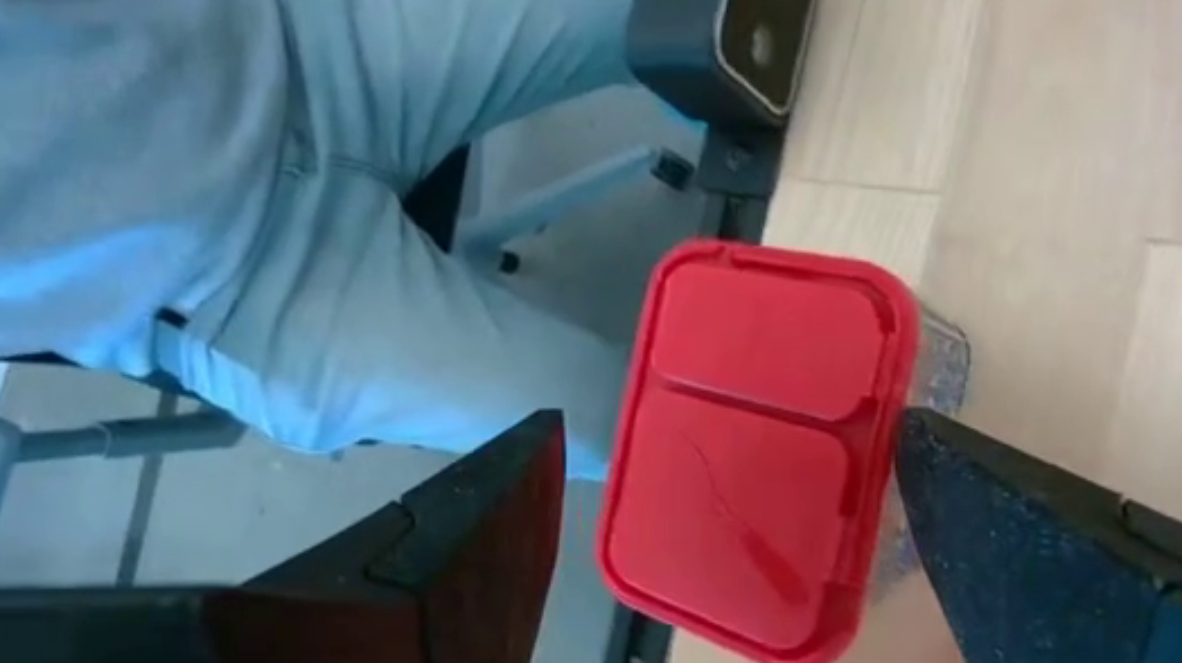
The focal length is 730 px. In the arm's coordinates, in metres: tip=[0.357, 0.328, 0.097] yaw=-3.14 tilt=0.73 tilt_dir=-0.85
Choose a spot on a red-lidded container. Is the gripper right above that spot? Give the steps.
Red-lidded container: pixel (759, 445)
Where the gripper would land: (748, 436)
Error right in the picture: about 0.001 m
Error up in the picture: about -0.002 m
Picture right, in the arm's axes = (cos(yaw), sin(yaw)) = (cos(-3.14), sin(-3.14)) = (-1.000, -0.002)
Picture up, in the arm's axes = (-sin(yaw), cos(yaw)) = (0.002, -1.000)
Move = error right * picture right + error up * picture up = 0.001 * (-1.000, -0.002) + (-0.002) * (0.002, -1.000) = (-0.001, 0.002) m
New position = tip + move = (0.357, 0.328) + (-0.001, 0.002) = (0.356, 0.330) m
Length of the move = sqrt((-0.001)^2 + 0.002^2) = 0.002 m
Lined up (within 0.02 m)? 0.002 < 0.02, so yes
